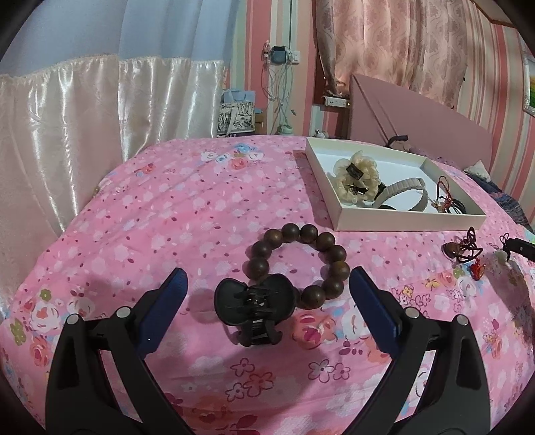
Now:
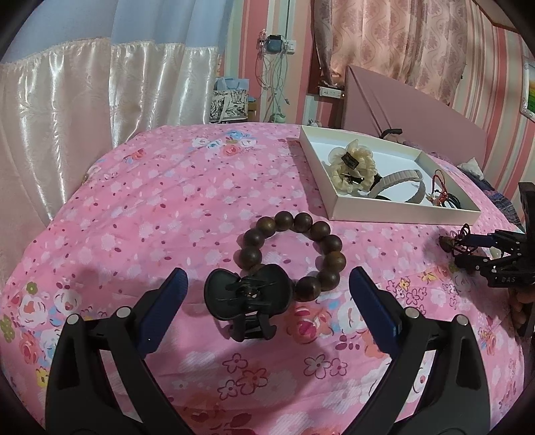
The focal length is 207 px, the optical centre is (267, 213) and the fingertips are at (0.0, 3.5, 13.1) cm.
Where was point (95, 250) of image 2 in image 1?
[108, 260]
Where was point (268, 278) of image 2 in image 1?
[274, 286]
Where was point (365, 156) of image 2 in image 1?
[369, 167]
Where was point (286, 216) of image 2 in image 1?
[293, 228]
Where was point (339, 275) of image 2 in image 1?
[343, 284]
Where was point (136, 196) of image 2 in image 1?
[147, 209]
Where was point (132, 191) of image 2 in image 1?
[143, 204]
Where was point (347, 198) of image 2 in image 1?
[351, 209]
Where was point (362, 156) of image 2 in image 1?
[366, 166]
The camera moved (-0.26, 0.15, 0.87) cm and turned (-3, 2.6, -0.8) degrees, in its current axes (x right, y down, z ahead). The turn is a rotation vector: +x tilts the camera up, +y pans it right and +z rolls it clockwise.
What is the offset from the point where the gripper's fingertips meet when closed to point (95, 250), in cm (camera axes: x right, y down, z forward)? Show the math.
Same point in image 1: (108, 260)
Lens distortion: too large to triangulate
Depth by eye ≈ 13.8 cm
Right of the camera ≈ -15.7 cm
Down from the camera ≈ 3.4 cm
Offset = (right, down, depth) − fingertips = (-15.7, 3.4, 13.8) − (0.0, 3.5, 13.1) = (-15.7, -0.1, 0.7) cm
If I closed now, would that point be between the fingertips? no
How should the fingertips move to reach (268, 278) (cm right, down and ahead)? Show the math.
Same point in image 1: (274, 286)
Lens distortion: small
With the camera's turn undone = (274, 286) rotated by (3, -2.6, 0.8) degrees = (264, 274)
Shift in x = 264 − 268 = -4 px, too small to triangulate
Depth by eye ≈ 11.6 cm
Right of the camera ≈ 0.1 cm
Down from the camera ≈ 3.8 cm
Offset = (right, down, depth) − fingertips = (0.1, 3.8, 11.6) − (0.0, 3.5, 13.1) = (0.1, 0.3, -1.5) cm
If I closed now, would that point be between the fingertips? yes
